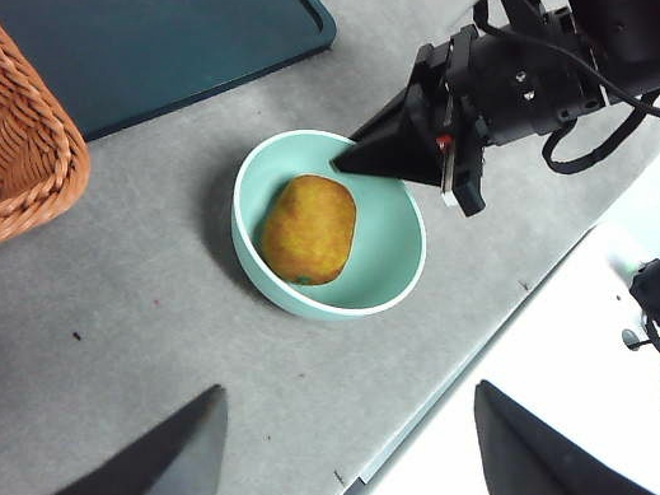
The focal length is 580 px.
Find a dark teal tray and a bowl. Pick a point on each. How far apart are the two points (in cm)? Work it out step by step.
Dark teal tray: at (140, 18), depth ~ 39.5 cm
Bowl: at (394, 260), depth ~ 36.5 cm
Gap across the image ~ 23.7 cm
Depth gap = 39.5 - 36.5 = 3.0 cm
Total distance = sqrt(gap across the image**2 + depth gap**2) = sqrt(23.7**2 + 3.0**2) = 23.9 cm
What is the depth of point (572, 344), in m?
0.447
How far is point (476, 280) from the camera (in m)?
0.436
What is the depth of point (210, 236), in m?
0.353
